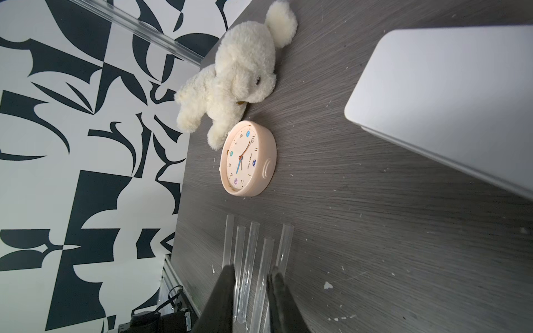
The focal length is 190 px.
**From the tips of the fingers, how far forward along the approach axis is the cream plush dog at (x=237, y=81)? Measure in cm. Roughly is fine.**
About 24 cm along the axis.

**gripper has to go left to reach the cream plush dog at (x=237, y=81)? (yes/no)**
yes

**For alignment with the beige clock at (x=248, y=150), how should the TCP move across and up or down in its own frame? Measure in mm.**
The alignment correction needed for the beige clock at (x=248, y=150) in the gripper's frame is 16 mm to the left and 24 mm down.

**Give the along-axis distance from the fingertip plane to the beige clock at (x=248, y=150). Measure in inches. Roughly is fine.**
Around 9 in forward.

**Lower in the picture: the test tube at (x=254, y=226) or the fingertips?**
In the picture, the fingertips appear lower than the test tube at (x=254, y=226).

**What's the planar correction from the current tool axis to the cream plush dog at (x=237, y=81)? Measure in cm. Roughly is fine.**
Move 3 cm to the left and 7 cm up.

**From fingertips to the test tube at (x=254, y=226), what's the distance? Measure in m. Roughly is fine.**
The gap is 0.22 m.

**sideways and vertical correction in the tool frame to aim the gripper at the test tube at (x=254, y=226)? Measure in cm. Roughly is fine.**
The alignment correction needed for the test tube at (x=254, y=226) in gripper coordinates is 1 cm to the left and 13 cm down.

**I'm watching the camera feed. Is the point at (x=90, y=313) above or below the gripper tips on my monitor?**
In the picture, the point at (x=90, y=313) is below the gripper tips.

